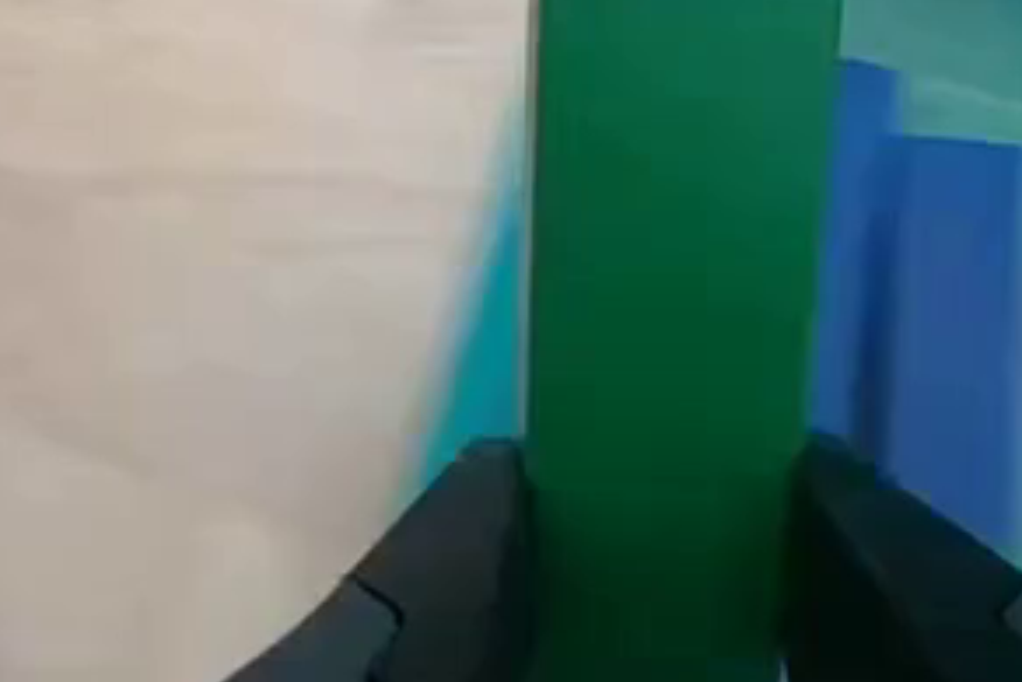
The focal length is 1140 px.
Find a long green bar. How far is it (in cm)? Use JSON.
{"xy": [684, 68], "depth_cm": 9.0}
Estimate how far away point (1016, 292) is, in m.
0.206
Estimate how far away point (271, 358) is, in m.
0.215
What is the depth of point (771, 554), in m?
0.097
